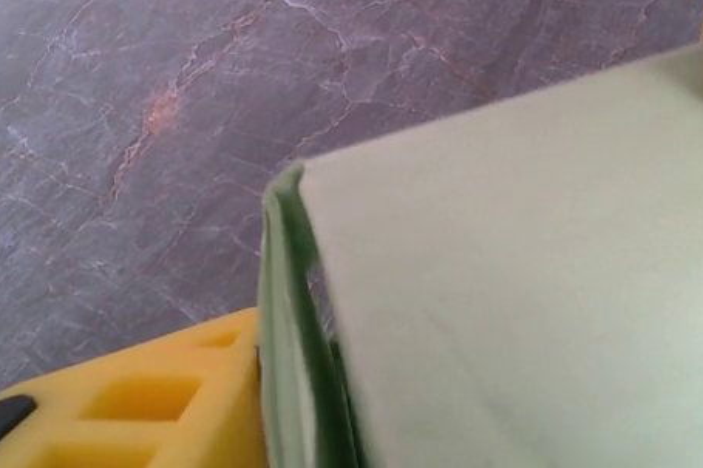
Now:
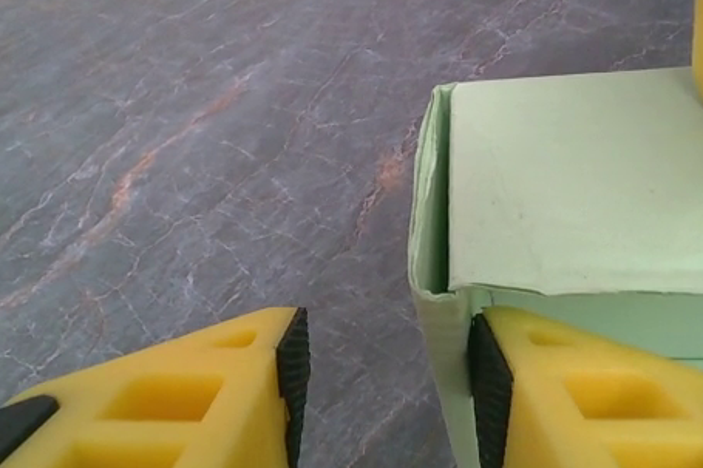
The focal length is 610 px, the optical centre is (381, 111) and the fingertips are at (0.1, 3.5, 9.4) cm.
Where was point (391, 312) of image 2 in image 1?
[150, 292]
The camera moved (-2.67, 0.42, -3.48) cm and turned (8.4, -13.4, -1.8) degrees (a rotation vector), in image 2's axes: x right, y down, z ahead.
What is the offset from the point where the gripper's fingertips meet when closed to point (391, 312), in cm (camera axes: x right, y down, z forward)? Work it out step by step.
In image 1: (150, 292)
Lens distortion: small
With the camera's turn undone = (150, 292) rotated by (-8.4, 13.4, 1.8) degrees = (288, 375)
Disparity in x = 288 - 391 = -103 px
Pixels from centre = 288 - 381 = -93 px
Depth = (focal length * move right - pixels from centre * move ahead) / disparity = (610 * (-2.67) - (-93) * (-3.48)) / (-103) = (-1628.7 - 323.64) / (-103) = -1952.34 / (-103) = 19.0 cm
Right of the camera = (x - centre x) * depth / focal length = (391 - 381) * 19.0 / 610 = 0.3 cm
Down from the camera = (y - centre y) * depth / focal length = (312 - 111) * 19.0 / 610 = 6.3 cm
Offset = (right, down, depth) - fingertips = (0.3, 6.3, 19.0) - (0.1, 3.5, 9.4) = (0.2, 2.8, 9.6) cm
Between the fingers? no
